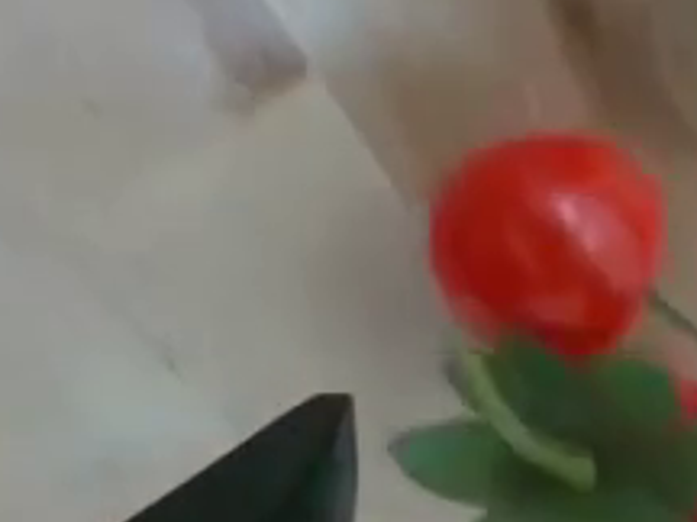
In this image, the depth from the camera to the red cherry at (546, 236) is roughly 11 cm.
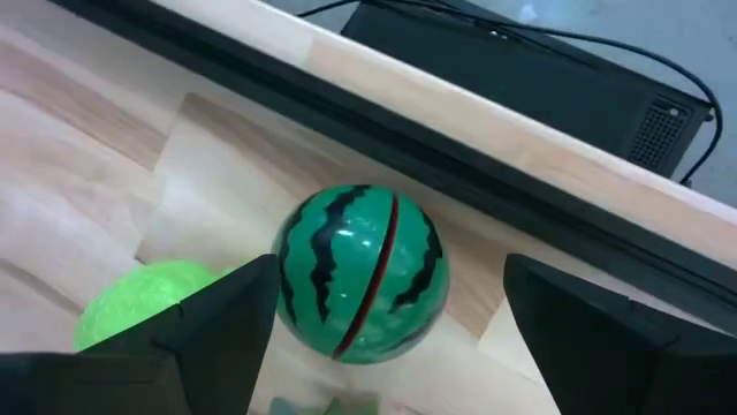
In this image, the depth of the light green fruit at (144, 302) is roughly 14 cm.
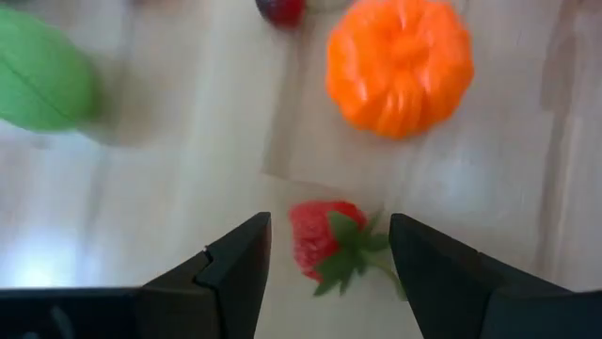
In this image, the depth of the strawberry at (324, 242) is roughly 11 cm.
